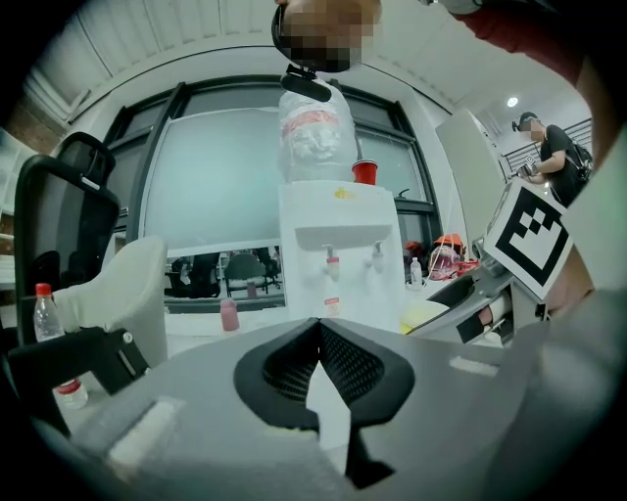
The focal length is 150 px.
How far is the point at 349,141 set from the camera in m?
0.406

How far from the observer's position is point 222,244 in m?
0.861

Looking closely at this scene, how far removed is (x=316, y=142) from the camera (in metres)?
0.354

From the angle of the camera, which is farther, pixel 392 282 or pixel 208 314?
pixel 208 314

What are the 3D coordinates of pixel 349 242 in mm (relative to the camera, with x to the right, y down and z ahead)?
(80, -13, 334)

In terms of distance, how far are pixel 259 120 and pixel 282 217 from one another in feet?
4.156

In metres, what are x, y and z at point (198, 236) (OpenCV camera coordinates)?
(-0.760, -0.076, 0.821)

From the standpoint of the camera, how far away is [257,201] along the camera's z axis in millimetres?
927

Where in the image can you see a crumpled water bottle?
(316, 137)

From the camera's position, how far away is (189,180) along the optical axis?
0.809 meters

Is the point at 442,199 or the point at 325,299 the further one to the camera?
the point at 442,199

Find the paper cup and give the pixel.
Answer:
(423,315)

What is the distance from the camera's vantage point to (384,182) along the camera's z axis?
117.8 centimetres

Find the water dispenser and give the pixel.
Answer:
(338, 253)

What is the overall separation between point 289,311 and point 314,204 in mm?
218

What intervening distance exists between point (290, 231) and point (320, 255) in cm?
8.9

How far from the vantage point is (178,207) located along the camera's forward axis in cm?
78.6

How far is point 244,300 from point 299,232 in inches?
31.98

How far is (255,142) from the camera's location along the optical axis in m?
0.939

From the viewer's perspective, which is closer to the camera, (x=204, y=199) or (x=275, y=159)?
(x=204, y=199)

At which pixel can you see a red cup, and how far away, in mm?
(363,172), 369 mm
